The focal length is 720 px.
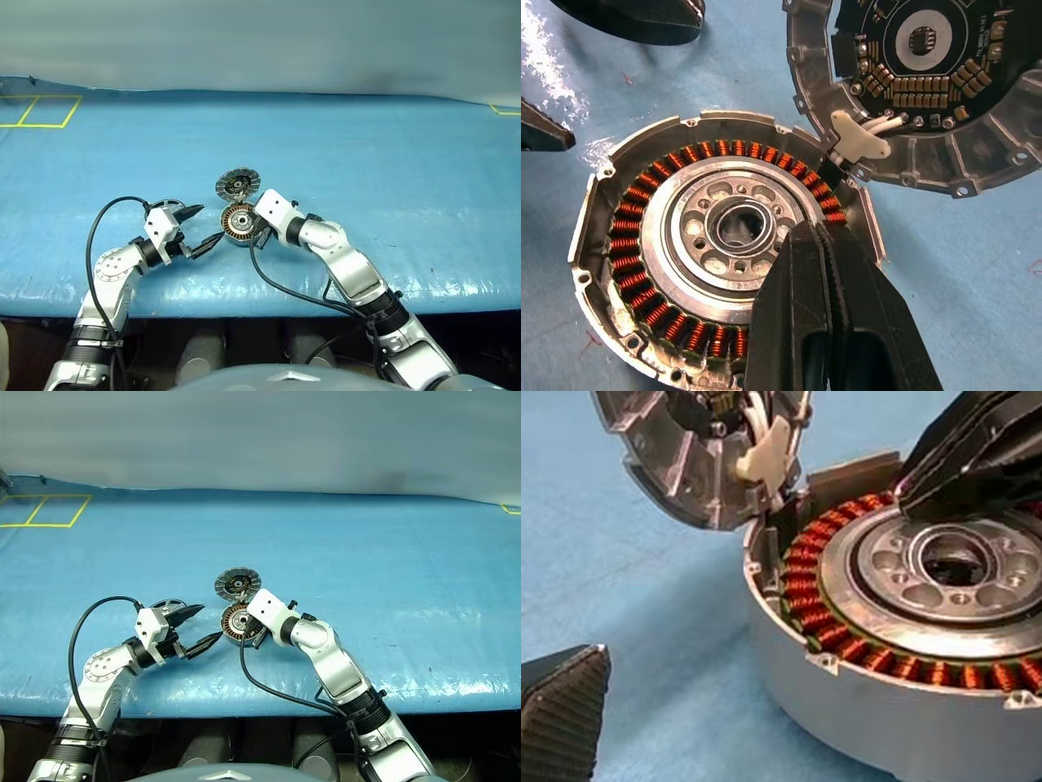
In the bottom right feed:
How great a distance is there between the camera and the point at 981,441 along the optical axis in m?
0.162

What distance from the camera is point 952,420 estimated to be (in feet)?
0.563

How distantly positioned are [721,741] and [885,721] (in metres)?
0.048

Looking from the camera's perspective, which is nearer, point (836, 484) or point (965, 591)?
point (965, 591)

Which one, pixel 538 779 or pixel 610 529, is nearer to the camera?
pixel 538 779

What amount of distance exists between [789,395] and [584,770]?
11.6 centimetres

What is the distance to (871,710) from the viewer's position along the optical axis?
5.13 inches

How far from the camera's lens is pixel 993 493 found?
0.548ft

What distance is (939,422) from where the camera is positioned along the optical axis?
175 mm

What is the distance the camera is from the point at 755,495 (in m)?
0.166

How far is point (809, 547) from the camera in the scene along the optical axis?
6.84 inches

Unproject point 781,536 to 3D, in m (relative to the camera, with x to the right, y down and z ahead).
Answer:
(0.000, -0.012, 0.180)

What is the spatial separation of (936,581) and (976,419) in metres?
0.042

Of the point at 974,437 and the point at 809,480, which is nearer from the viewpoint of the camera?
the point at 974,437

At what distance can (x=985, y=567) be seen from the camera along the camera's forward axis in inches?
6.33

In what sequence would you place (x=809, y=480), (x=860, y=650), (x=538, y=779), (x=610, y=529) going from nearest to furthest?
(x=538, y=779) → (x=860, y=650) → (x=809, y=480) → (x=610, y=529)

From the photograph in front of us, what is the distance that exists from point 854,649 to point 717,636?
0.189ft

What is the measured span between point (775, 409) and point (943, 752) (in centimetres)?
9.2

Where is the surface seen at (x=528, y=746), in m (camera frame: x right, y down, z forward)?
(-0.027, 0.017, 0.076)

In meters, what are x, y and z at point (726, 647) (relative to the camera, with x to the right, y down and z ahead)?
(-0.015, 0.016, 0.188)

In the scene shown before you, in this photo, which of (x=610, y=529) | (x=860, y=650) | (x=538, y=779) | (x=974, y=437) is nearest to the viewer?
(x=538, y=779)

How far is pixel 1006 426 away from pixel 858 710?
7.4 centimetres

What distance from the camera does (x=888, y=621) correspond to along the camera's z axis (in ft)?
0.480
